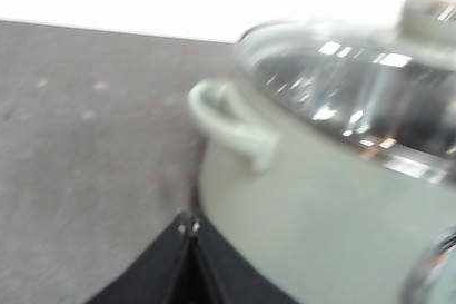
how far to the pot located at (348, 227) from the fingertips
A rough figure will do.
6 inches

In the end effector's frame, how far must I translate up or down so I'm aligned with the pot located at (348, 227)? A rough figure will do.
down 3 inches

